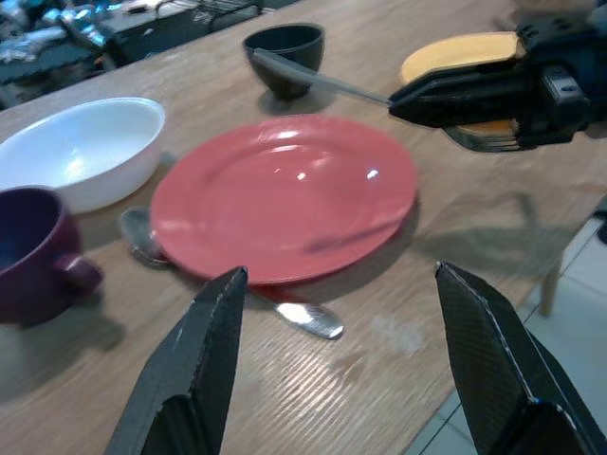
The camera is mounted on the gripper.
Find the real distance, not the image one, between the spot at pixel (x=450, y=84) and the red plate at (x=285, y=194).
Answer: 150 millimeters
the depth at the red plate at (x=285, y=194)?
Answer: 320 millimeters
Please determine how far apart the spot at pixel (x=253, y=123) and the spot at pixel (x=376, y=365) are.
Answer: 309 millimeters
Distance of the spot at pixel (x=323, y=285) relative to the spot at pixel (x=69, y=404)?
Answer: 161 millimeters
